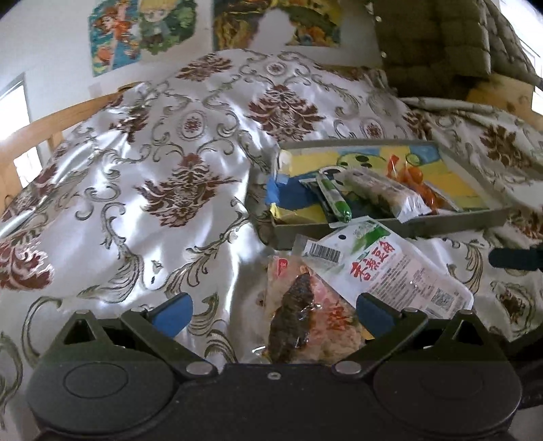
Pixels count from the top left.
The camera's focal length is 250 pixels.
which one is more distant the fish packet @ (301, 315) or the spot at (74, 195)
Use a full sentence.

Of the fish packet @ (301, 315) and the spot at (74, 195), the more distant from the viewpoint is the spot at (74, 195).

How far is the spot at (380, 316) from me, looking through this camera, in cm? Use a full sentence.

The camera sees the spot at (380, 316) at a depth of 10.2cm.

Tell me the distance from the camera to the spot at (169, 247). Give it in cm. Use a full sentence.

From where the picture was taken, the spot at (169, 247) is about 25.2cm away.

